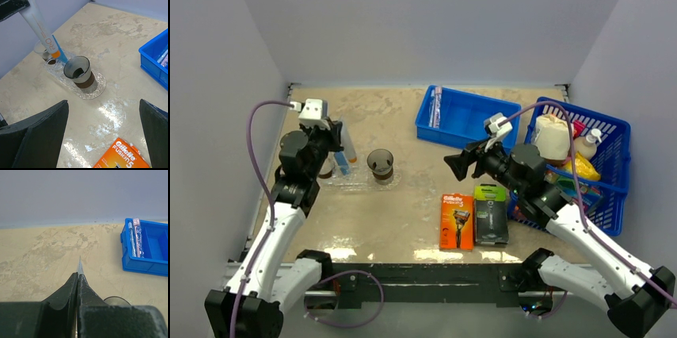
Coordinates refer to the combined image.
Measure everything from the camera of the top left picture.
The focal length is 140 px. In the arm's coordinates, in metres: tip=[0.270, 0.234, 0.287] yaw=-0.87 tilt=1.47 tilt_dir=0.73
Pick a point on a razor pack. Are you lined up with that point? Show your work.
Razor pack: pixel (119, 159)
Where the gripper would land if lowered straight down: (127, 145)
Gap right in the image ≈ -0.022 m
Gap up in the image ≈ -0.030 m
Image right, in the arm's axes = (cos(yaw), sin(yaw)) = (cos(-0.87), sin(-0.87)) = (0.645, -0.764)
Image up, in the arm's axes = (-sin(yaw), cos(yaw)) = (0.764, 0.645)
Move = gap right × image right + gap up × image up = -0.022 × (0.645, -0.764) + (-0.030) × (0.764, 0.645) = (-0.037, -0.003) m
Goal = tip + move = (0.270, 0.234) + (-0.037, -0.003) = (0.233, 0.231) m
Distance to move = √((-0.037)² + (-0.003)²) = 0.037 m
Lined up (within 0.02 m)? 0.037 ≥ 0.02, so no
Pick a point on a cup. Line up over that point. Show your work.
Cup: pixel (80, 79)
Where the gripper would land if lowered straight down: (127, 145)
Gap right in the image ≈ -0.109 m
Gap up in the image ≈ 0.167 m
Image right, in the arm's axes = (cos(yaw), sin(yaw)) = (cos(-0.87), sin(-0.87)) = (0.645, -0.764)
Image up, in the arm's axes = (-sin(yaw), cos(yaw)) = (0.764, 0.645)
Move = gap right × image right + gap up × image up = -0.109 × (0.645, -0.764) + 0.167 × (0.764, 0.645) = (0.057, 0.191) m
Goal = tip + move = (0.270, 0.234) + (0.057, 0.191) = (0.327, 0.425) m
Distance to move = √(0.057² + 0.191²) = 0.199 m
Lined up before the move (within 0.02 m)? 0.199 ≥ 0.02, so no
